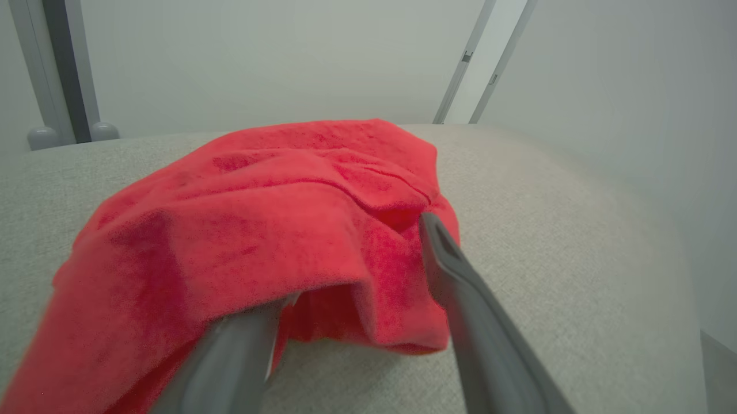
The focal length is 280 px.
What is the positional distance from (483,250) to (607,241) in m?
0.216

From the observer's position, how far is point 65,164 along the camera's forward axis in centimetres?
22.7

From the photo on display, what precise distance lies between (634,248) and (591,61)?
2.402 feet

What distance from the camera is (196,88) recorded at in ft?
1.746

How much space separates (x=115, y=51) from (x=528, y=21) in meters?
1.124

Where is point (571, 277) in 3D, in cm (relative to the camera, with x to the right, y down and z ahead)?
(18.9, 6.8, 25.4)

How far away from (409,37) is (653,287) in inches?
31.43

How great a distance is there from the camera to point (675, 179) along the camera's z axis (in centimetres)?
66.5

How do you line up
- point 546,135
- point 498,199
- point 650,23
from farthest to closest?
point 546,135 → point 650,23 → point 498,199

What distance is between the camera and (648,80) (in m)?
0.704

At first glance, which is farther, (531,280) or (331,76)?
(331,76)

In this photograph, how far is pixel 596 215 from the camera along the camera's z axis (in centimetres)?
39.0

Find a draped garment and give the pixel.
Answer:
(259, 218)

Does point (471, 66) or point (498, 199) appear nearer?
point (498, 199)

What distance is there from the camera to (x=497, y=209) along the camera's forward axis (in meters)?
0.318

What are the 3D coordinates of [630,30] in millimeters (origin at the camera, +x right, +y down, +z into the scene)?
(716, -471, 714)

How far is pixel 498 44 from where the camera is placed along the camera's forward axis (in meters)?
0.992

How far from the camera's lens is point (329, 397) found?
0.127 metres
